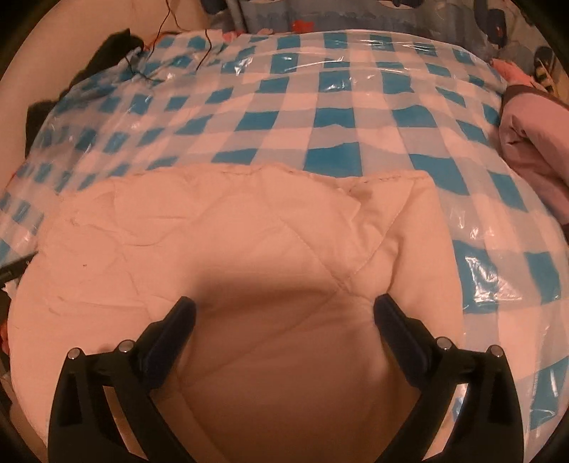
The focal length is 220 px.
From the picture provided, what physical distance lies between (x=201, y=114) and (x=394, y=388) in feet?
1.429

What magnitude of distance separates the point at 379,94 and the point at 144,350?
1.284ft

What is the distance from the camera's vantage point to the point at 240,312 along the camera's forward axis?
0.365ft

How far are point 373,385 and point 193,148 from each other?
0.297 meters

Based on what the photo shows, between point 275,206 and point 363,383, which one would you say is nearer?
point 363,383

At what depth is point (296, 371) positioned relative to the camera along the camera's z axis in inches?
3.73

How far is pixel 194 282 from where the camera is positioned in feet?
0.390

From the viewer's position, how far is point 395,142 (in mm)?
195

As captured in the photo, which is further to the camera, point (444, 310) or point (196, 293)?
point (196, 293)

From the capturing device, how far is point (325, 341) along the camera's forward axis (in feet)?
0.329

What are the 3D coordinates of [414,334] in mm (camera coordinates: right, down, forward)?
(52, 38, 70)

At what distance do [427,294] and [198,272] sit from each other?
5.10 inches

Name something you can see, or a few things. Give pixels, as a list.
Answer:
- pink garment (533, 142)

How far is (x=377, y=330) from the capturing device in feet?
0.324

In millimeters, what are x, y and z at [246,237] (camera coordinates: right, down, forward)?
(-21, -1, 126)

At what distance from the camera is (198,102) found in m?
0.365

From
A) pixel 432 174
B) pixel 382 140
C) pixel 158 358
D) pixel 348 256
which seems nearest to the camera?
pixel 158 358

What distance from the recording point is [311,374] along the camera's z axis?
0.093 metres
